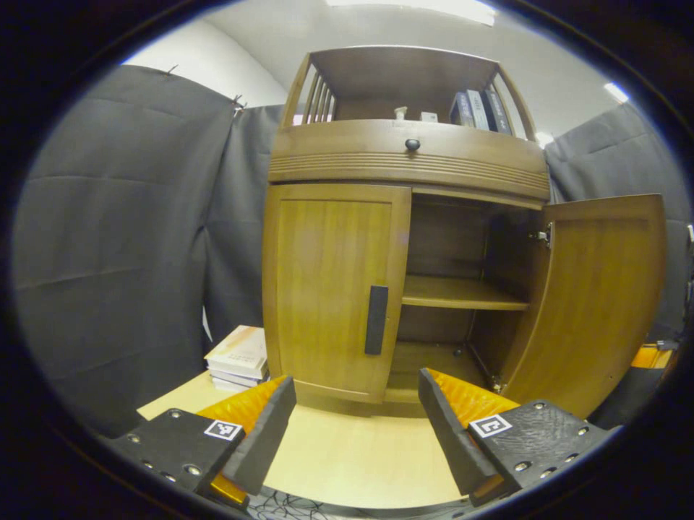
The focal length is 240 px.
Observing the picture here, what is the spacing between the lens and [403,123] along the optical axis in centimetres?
37.7

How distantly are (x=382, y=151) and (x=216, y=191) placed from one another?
944 mm

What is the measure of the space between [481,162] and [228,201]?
104.2 centimetres

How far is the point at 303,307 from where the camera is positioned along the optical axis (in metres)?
0.47

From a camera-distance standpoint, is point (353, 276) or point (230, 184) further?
point (230, 184)

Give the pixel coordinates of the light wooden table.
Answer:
[353,455]

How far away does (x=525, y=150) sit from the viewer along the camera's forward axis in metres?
0.32

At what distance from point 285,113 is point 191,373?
1273 millimetres

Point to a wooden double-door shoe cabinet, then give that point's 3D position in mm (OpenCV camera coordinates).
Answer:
(408, 170), at (111, -189, 386)

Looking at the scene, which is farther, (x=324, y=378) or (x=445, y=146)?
(x=324, y=378)

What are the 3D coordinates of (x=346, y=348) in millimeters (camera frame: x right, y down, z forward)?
(-2, 215, 462)

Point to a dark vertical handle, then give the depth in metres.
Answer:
(376, 320), 0.433 metres

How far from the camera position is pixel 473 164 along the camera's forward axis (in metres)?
0.36

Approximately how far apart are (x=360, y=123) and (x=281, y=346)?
58.6 centimetres

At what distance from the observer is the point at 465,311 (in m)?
0.74

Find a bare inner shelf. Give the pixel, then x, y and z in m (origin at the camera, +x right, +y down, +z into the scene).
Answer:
(458, 292), at (0.260, 0.087, 0.490)

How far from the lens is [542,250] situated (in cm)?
34.4

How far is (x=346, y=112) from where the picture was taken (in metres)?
0.71

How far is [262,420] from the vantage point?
0.08 m

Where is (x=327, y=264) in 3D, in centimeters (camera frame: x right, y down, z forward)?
(-3.7, 1.0, 44.5)

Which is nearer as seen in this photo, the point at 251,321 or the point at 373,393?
the point at 373,393
